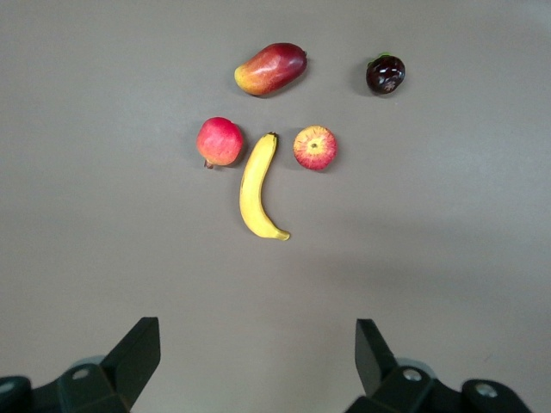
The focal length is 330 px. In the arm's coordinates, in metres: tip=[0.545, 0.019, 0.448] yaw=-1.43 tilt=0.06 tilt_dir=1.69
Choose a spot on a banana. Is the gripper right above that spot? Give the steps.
Banana: pixel (253, 214)
Where the gripper would land: (287, 222)
Error right in the image ≈ -0.058 m
Error up in the image ≈ 0.018 m
Image right, in the arm's axes = (cos(yaw), sin(yaw)) = (cos(-1.43), sin(-1.43)) = (0.140, -0.990)
Image up, in the arm's axes = (-sin(yaw), cos(yaw)) = (0.990, 0.140)
Move = error right × image right + error up × image up = -0.058 × (0.140, -0.990) + 0.018 × (0.990, 0.140) = (0.010, 0.060) m
Target = tip + move = (0.545, 0.019) + (0.010, 0.060) = (0.555, 0.079) m
Length of the move = √(0.010² + 0.060²) = 0.061 m
Lined up (within 0.02 m)? 0.061 ≥ 0.02, so no
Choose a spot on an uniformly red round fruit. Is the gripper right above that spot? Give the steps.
Uniformly red round fruit: pixel (219, 138)
Where the gripper would land: (287, 222)
Error right in the image ≈ -0.105 m
Error up in the image ≈ 0.147 m
Image right, in the arm's axes = (cos(yaw), sin(yaw)) = (cos(-1.43), sin(-1.43)) = (0.140, -0.990)
Image up, in the arm's axes = (-sin(yaw), cos(yaw)) = (0.990, 0.140)
Move = error right × image right + error up × image up = -0.105 × (0.140, -0.990) + 0.147 × (0.990, 0.140) = (0.131, 0.125) m
Target = tip + move = (0.545, 0.019) + (0.131, 0.125) = (0.676, 0.144) m
Length of the move = √(0.131² + 0.125²) = 0.181 m
Lined up (within 0.02 m)? 0.181 ≥ 0.02, so no
